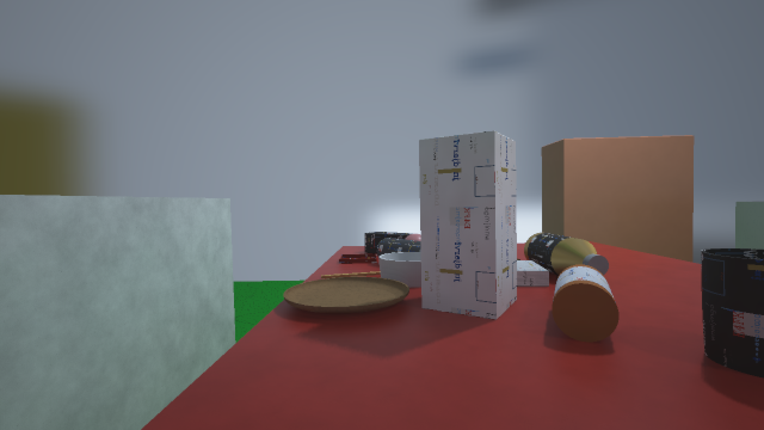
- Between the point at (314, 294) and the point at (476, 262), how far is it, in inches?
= 9
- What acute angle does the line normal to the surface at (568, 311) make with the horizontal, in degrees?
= 0
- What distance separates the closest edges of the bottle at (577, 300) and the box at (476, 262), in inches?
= 2
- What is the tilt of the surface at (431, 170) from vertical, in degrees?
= 0
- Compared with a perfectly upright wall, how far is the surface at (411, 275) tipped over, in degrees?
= 7
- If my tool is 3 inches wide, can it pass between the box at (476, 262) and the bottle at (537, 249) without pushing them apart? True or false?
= true
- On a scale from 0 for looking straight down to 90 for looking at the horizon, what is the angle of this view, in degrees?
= 88
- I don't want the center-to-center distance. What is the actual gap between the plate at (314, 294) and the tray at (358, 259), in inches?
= 8
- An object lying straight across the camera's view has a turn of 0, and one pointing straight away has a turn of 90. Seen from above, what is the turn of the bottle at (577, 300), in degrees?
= 63
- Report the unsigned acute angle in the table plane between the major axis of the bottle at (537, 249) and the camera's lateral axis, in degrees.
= 88
